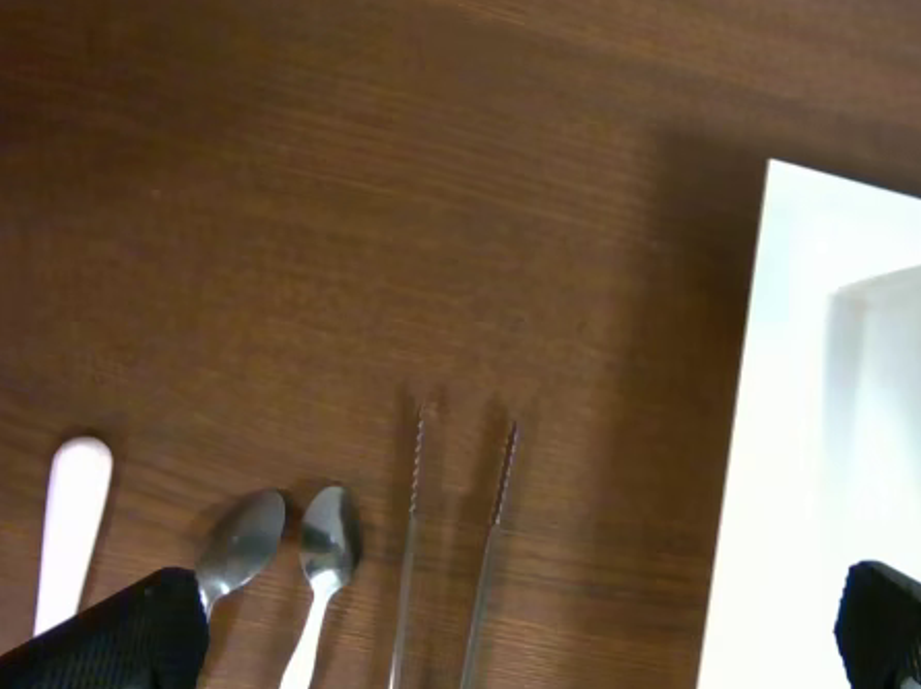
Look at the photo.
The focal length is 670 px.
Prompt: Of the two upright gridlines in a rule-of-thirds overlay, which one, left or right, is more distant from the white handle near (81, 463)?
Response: right

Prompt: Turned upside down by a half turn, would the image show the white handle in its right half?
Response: yes

